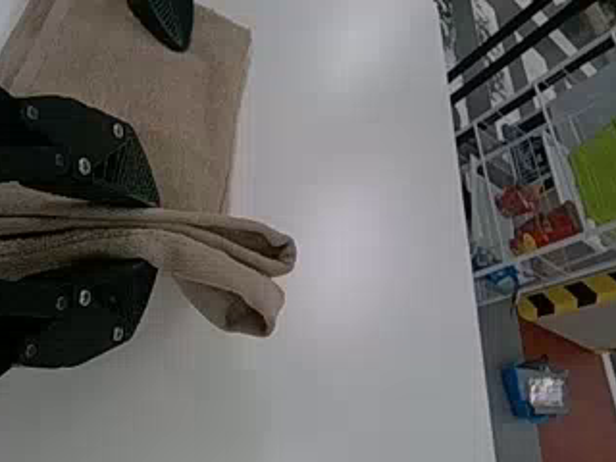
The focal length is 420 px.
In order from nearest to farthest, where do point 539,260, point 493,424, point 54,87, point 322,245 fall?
point 54,87 → point 322,245 → point 539,260 → point 493,424

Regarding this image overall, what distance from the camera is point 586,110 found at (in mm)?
1732

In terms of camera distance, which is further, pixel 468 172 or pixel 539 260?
pixel 468 172

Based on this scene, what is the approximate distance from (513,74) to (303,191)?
396.3 centimetres

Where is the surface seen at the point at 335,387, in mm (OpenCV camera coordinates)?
(23, 128, 341)

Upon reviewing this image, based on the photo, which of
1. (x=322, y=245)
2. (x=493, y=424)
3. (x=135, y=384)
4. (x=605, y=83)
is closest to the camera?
(x=135, y=384)

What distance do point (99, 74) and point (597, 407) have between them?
279.1 cm

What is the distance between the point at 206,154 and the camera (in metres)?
0.34

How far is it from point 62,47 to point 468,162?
6.986 ft

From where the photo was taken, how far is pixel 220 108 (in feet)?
1.20

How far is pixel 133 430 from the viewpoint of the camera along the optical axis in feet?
0.80

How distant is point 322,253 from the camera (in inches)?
15.42

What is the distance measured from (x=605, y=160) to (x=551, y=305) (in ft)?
3.11

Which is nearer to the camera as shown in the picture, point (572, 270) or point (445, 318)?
point (445, 318)

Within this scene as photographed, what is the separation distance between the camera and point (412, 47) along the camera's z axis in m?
0.70

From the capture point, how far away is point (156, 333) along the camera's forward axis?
10.82 inches

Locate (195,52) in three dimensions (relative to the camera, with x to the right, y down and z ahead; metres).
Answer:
(-0.103, -0.162, 0.377)

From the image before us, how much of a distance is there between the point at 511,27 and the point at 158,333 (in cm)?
213.5

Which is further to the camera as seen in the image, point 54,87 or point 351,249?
point 351,249

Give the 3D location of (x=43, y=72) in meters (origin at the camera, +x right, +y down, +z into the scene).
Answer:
(-0.189, -0.113, 0.291)

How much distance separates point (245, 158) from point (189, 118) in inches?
2.48

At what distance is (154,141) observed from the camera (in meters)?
0.32

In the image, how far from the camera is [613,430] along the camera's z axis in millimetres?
2250
